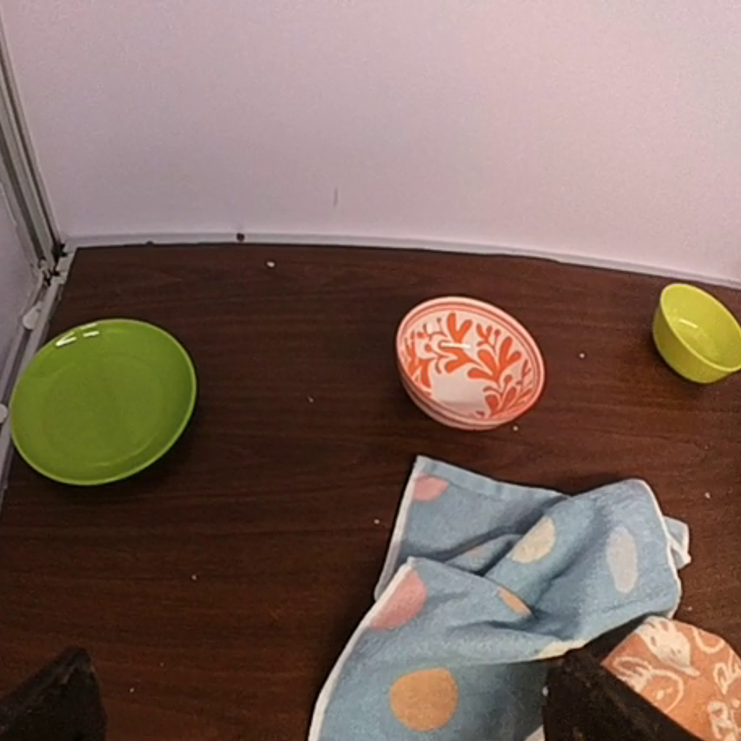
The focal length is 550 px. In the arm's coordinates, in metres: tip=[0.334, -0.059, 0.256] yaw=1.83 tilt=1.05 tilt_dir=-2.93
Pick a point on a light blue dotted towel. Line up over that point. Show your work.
Light blue dotted towel: pixel (505, 574)
Where the gripper would land: (291, 728)
Error right in the image: about 0.135 m
Error up in the image: about 0.093 m
Image right, in the arm's axes = (cos(yaw), sin(yaw)) = (cos(1.83), sin(1.83)) = (-0.256, 0.967)
Image up, in the arm's axes = (-sin(yaw), cos(yaw)) = (-0.967, -0.256)
Move = error right * image right + error up * image up = 0.135 * (-0.256, 0.967) + 0.093 * (-0.967, -0.256) = (-0.124, 0.107) m
Goal = tip + move = (0.334, -0.059) + (-0.124, 0.107) = (0.210, 0.048) m
Distance to move = sqrt((-0.124)^2 + 0.107^2) = 0.164 m
Lined up to begin with (within 0.02 m)? 0.164 >= 0.02, so no
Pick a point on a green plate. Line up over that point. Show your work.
Green plate: pixel (104, 398)
Where the gripper would land: (291, 728)
Error right in the image: about -0.155 m
Error up in the image: about 0.230 m
Image right, in the arm's axes = (cos(yaw), sin(yaw)) = (cos(1.83), sin(1.83)) = (-0.256, 0.967)
Image up, in the arm's axes = (-sin(yaw), cos(yaw)) = (-0.967, -0.256)
Move = error right * image right + error up * image up = -0.155 * (-0.256, 0.967) + 0.230 * (-0.967, -0.256) = (-0.183, -0.209) m
Goal = tip + move = (0.334, -0.059) + (-0.183, -0.209) = (0.151, -0.268) m
Distance to move = sqrt((-0.183)^2 + (-0.209)^2) = 0.278 m
Lined up to begin with (within 0.02 m)? 0.278 >= 0.02, so no
